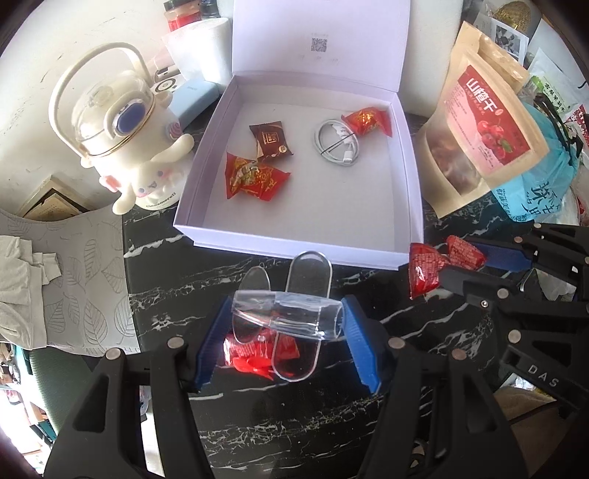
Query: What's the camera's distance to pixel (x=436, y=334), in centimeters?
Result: 19.5 centimeters
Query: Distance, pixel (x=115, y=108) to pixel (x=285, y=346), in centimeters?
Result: 24.0 centimeters
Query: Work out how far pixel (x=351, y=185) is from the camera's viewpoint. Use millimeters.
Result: 243 millimeters
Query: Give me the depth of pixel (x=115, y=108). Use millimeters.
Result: 103 millimeters
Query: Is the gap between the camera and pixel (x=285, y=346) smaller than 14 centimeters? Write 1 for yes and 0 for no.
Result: 0
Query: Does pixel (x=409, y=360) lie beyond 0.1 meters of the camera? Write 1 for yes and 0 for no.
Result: 0
